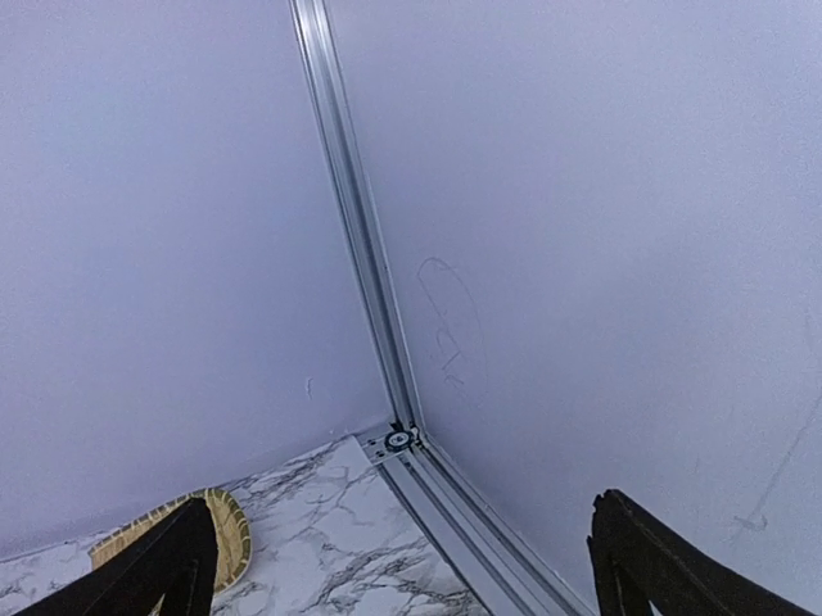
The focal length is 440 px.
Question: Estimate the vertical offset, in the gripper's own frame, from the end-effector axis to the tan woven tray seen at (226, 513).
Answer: 309 mm down

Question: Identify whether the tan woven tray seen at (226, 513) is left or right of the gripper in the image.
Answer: left

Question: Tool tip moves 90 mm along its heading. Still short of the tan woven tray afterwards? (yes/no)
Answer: yes

